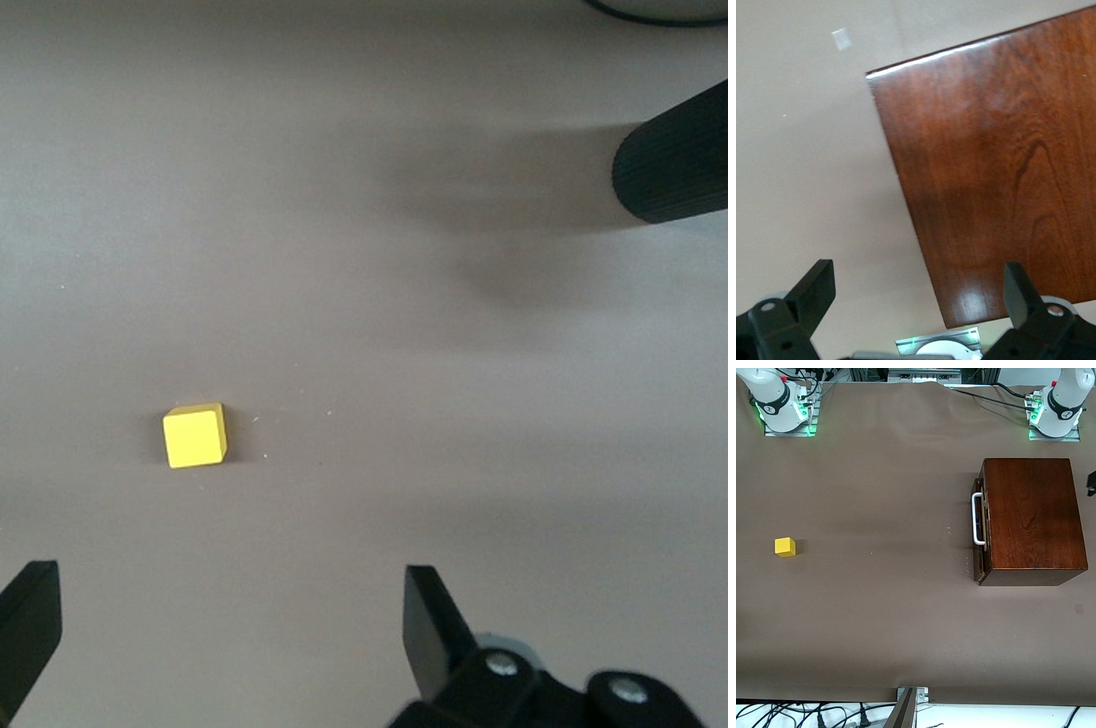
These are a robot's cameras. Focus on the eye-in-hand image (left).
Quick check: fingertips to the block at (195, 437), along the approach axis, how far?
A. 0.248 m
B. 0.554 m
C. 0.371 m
C.
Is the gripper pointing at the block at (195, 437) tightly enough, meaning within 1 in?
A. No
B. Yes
A.
